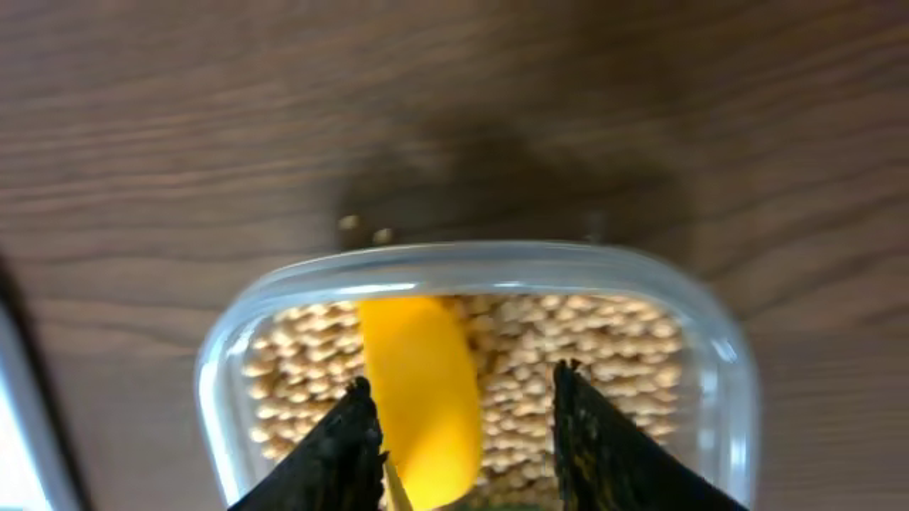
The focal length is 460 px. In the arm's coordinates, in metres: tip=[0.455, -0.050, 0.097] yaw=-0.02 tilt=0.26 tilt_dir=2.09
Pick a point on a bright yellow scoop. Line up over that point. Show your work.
Bright yellow scoop: pixel (421, 374)
Going straight down, the gripper lands at: (475, 324)
Error right in the picture ≈ -0.012 m
Error up in the picture ≈ -0.003 m
Picture right, in the arm's axes = (cos(yaw), sin(yaw)) = (cos(-0.02), sin(-0.02)) = (1.000, -0.020)
Picture up, in the arm's axes = (-sin(yaw), cos(yaw)) = (0.020, 1.000)
Move = error right × picture right + error up × picture up = -0.012 × (1.000, -0.020) + (-0.003) × (0.020, 1.000) = (-0.012, -0.003) m
New position = tip + move = (0.455, -0.050) + (-0.012, -0.003) = (0.443, -0.053) m
Length of the move = √((-0.012)² + (-0.003)²) = 0.012 m
Lined up already (within 0.02 m)? 0.012 < 0.02, so yes
